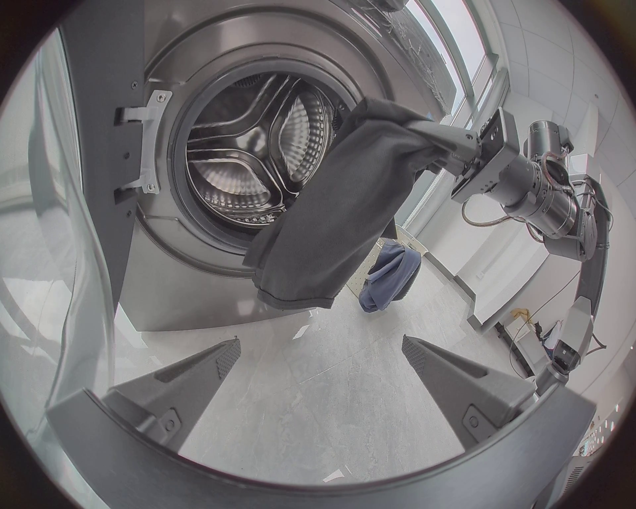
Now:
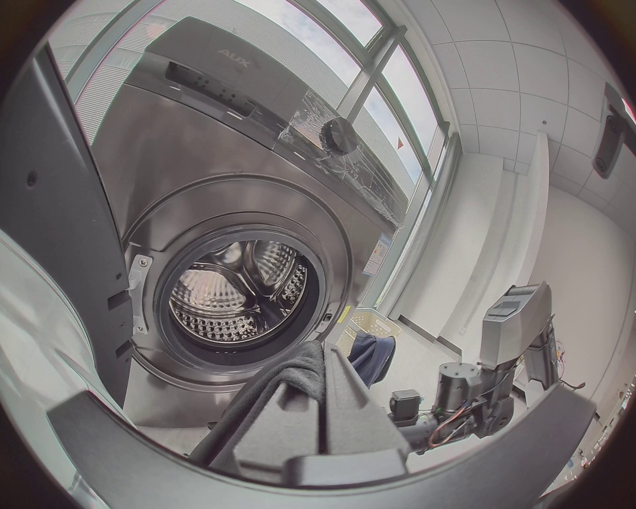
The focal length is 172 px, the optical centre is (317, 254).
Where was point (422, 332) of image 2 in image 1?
[441, 267]
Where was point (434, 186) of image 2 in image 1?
[476, 116]
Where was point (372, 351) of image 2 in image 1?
[399, 260]
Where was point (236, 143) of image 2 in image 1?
out of view
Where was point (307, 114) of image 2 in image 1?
out of view
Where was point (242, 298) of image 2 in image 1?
[267, 194]
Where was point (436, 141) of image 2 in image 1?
[482, 70]
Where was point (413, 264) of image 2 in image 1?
[444, 195]
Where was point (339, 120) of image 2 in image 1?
out of view
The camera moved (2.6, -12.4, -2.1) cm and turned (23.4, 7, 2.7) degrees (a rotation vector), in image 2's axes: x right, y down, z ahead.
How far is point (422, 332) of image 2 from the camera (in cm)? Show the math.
Same point in image 1: (441, 267)
Lens distortion: too large to triangulate
Depth ≈ 196.1 cm
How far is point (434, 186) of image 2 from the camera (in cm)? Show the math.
Same point in image 1: (476, 116)
Lens distortion: too large to triangulate
Depth ≈ 192.4 cm
